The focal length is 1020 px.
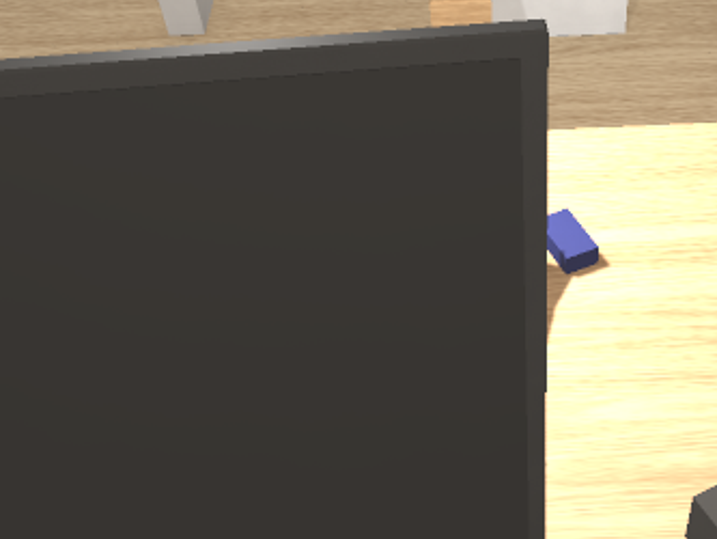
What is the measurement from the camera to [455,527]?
0.524 meters

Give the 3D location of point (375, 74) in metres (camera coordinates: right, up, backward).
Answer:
(0.007, 0.062, -0.339)

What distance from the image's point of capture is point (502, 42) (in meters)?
0.330

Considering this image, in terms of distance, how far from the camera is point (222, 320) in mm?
416

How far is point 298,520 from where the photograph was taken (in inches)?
20.28

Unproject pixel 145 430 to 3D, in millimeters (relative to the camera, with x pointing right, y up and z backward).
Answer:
(-91, -71, -463)

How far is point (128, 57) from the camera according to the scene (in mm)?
340

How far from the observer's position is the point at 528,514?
1.696 feet

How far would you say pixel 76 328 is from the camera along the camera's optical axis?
1.373 ft

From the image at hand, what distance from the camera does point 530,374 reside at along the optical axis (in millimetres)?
441

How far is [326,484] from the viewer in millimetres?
494
